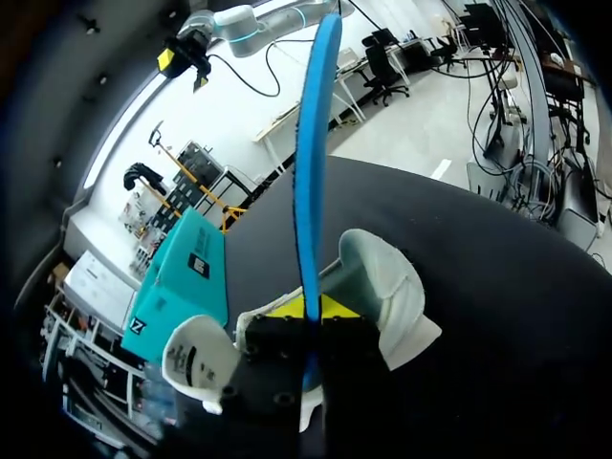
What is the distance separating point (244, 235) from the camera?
531 mm

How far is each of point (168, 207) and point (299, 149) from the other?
110.99 inches

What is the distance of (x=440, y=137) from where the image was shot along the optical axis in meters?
1.414

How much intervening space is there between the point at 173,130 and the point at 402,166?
2.950 metres

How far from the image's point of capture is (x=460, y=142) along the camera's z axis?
1.216 m

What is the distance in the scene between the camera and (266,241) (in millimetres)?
431

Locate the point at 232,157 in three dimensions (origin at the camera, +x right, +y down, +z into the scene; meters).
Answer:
(-1.149, -1.015, 2.727)

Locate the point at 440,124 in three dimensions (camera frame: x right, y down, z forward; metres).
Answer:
(1.293, -1.000, 1.511)

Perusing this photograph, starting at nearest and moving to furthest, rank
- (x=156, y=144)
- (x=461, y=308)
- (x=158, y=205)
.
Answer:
(x=461, y=308), (x=156, y=144), (x=158, y=205)

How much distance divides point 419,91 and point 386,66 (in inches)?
24.73

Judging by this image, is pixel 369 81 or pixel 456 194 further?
pixel 369 81

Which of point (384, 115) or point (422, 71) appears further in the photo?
point (422, 71)

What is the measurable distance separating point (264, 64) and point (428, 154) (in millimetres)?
2628

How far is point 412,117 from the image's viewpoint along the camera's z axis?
1911mm

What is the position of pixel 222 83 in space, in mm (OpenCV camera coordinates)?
(-1268, -2049, 2175)

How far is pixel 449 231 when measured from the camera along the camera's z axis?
18.9 cm

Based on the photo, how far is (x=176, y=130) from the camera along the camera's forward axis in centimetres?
219.3

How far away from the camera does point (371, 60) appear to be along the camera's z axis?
204.3cm

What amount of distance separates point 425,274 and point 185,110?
10.529 ft

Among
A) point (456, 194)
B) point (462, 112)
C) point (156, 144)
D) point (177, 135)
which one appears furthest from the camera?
point (177, 135)

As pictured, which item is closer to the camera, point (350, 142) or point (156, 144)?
point (156, 144)

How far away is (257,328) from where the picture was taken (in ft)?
0.241

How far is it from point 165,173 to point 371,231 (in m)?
3.140
